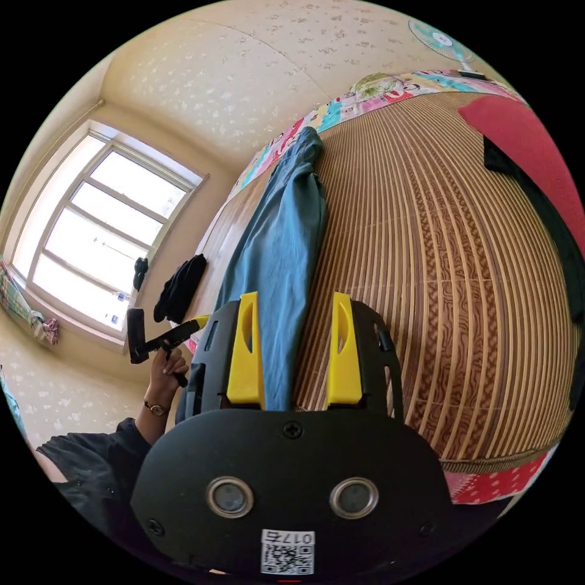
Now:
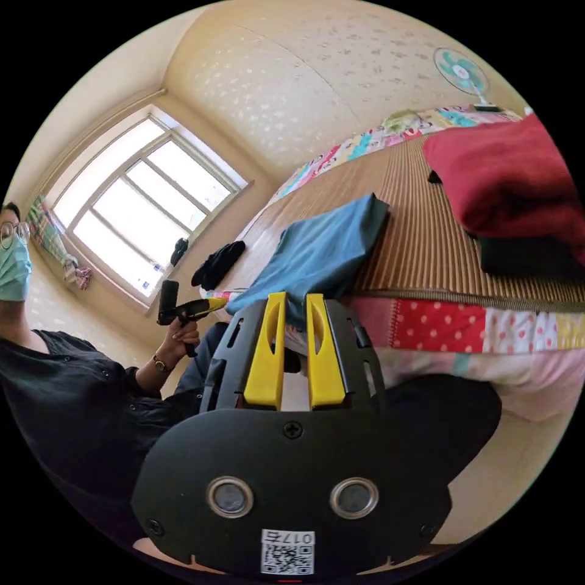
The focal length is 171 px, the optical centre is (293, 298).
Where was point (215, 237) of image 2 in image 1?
[177, 249]
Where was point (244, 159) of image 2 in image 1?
[196, 152]
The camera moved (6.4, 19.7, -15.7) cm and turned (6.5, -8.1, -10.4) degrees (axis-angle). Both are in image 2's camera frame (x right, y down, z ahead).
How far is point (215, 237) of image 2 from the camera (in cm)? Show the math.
Same point in image 1: (177, 249)
Lens distortion: too large to triangulate
Estimated depth ≈ 160.5 cm
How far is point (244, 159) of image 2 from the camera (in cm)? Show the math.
Same point in image 1: (196, 152)
Lens distortion: too large to triangulate
Estimated depth ≈ 167.6 cm
